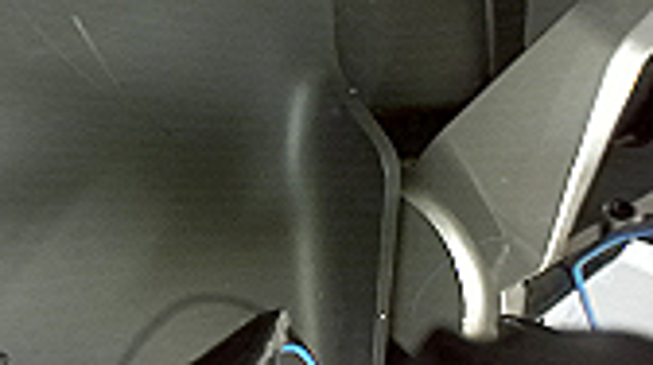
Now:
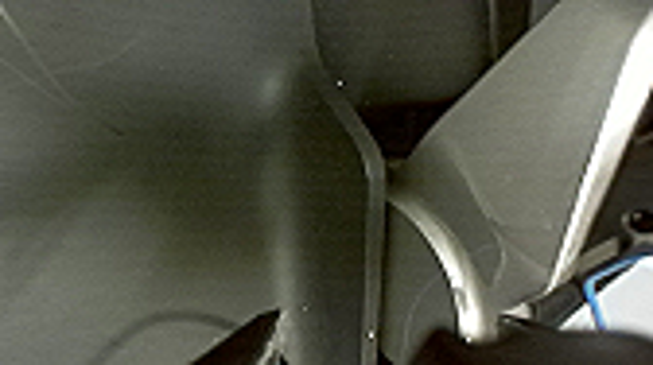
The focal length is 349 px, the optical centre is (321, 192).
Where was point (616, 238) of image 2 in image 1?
[598, 224]
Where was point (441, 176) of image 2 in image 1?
[448, 174]
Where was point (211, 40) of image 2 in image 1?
[249, 52]
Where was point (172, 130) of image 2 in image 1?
[213, 130]
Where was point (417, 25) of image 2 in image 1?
[423, 38]
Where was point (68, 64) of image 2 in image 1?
[130, 71]
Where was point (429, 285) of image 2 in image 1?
[437, 271]
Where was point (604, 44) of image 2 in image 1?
[587, 64]
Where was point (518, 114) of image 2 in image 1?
[517, 120]
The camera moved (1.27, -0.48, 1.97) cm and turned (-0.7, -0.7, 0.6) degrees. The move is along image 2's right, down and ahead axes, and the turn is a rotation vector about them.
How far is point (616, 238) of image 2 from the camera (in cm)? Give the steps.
Match in image 1: (598, 224)
Lens distortion: small
With the camera's turn undone = (598, 224) rotated by (0.7, 0.7, -0.6) degrees = (605, 217)
Parallax in y = 217 - 238 = -21 px
Pixels from centre = 217 - 192 = 25 px
Depth = (focal length · move down - pixels from centre · move ahead) / parallax = (349 · (-0.48) - 25 · 1.97) / (-21) = (-167.52 - 49.25) / (-21) = -216.77 / (-21) = 10.3 cm
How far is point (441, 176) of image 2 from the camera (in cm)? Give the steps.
Match in image 1: (448, 174)
Lens distortion: small
With the camera's turn undone = (448, 174) rotated by (0.7, 0.7, -0.6) degrees = (453, 168)
Parallax in x = 453 - 441 = 12 px
Pixels from centre = 453 - 321 = 132 px
Depth = (focal length · move right - pixels from centre · move ahead) / parallax = (349 · 1.27 - 132 · 1.97) / 12 = (443.23 - 260.04) / 12 = 183.19 / 12 = 15.3 cm
